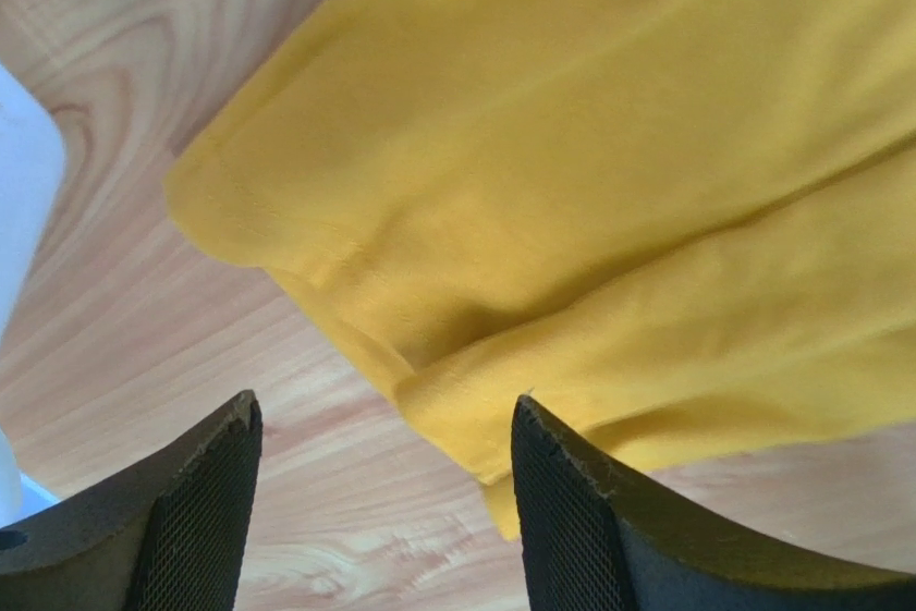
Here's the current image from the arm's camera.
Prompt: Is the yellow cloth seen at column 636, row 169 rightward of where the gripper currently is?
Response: Yep

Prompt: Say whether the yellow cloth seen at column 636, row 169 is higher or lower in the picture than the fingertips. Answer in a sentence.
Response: The yellow cloth seen at column 636, row 169 is higher in the picture.

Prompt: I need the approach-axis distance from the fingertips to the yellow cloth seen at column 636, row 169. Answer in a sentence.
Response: Measured along the approach axis, the fingertips are short of the yellow cloth seen at column 636, row 169 by 5.9 centimetres.

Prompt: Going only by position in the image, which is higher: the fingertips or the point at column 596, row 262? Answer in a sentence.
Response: In the image, the point at column 596, row 262 appears higher than the fingertips.

